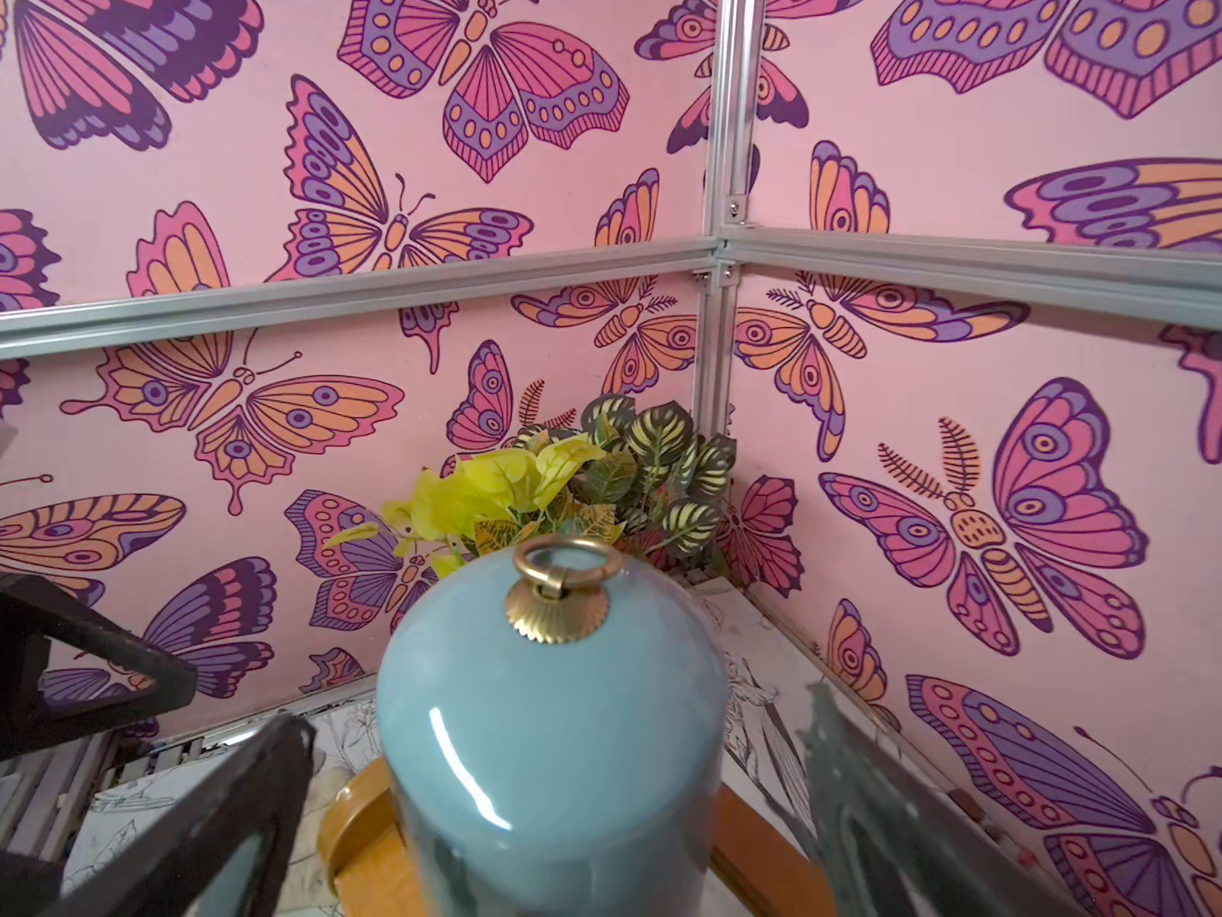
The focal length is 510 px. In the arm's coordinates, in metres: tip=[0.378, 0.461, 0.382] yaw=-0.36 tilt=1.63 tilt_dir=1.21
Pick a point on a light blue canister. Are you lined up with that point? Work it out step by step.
Light blue canister: pixel (552, 750)
Spot straight below the gripper: (555, 744)
Gap right in the image ≈ 0.000 m
Gap up in the image ≈ -0.005 m
Image right, in the arm's axes = (cos(yaw), sin(yaw)) = (cos(-0.36), sin(-0.36)) = (0.936, -0.352)
Image up, in the arm's axes = (-sin(yaw), cos(yaw)) = (0.352, 0.936)
Move = gap right × image right + gap up × image up = 0.000 × (0.936, -0.352) + (-0.005) × (0.352, 0.936) = (-0.002, -0.005) m
New position = tip + move = (0.378, 0.461) + (-0.002, -0.005) = (0.376, 0.456) m
Distance to move = √((-0.002)² + (-0.005)²) = 0.005 m
Lined up (within 0.02 m)? 0.005 < 0.02, so yes
